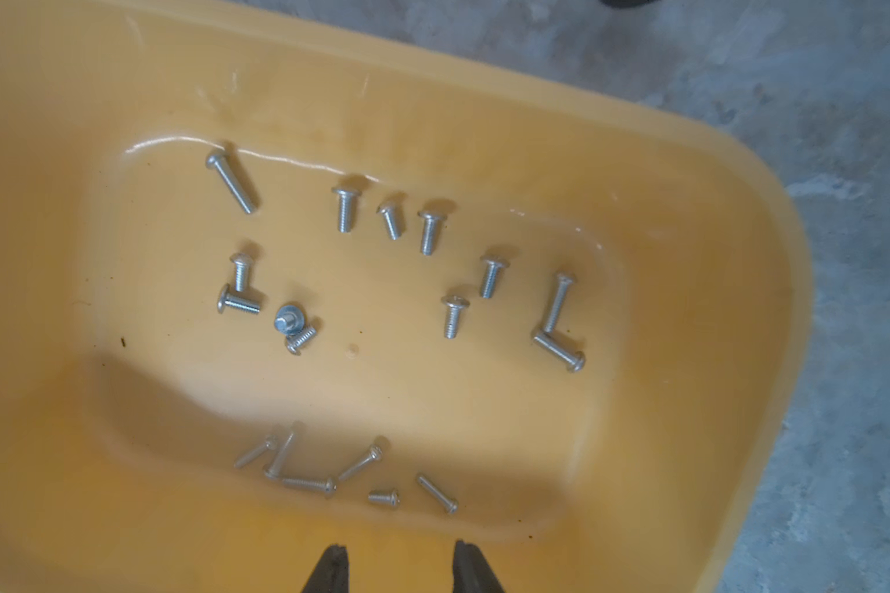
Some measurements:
Aligning with the small silver screw at 454,300. Lateral correction? Vertical correction in millimetres?
=> 21 right and 28 up
Looking down the gripper's axis, how far ahead of the tips is the small silver screw at 454,300 in millimetres? Digits only.
=> 89
